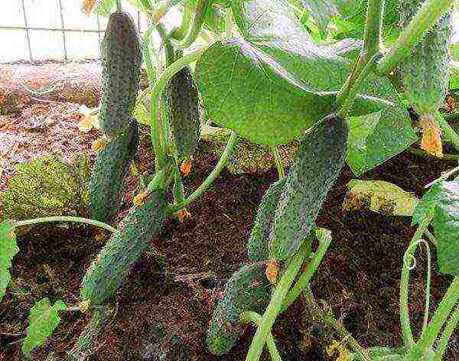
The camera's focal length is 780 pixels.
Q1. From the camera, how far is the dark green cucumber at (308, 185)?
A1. 22.3 inches

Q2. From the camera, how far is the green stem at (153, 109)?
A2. 26.1 inches

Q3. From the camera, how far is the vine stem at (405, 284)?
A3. 25.7 inches

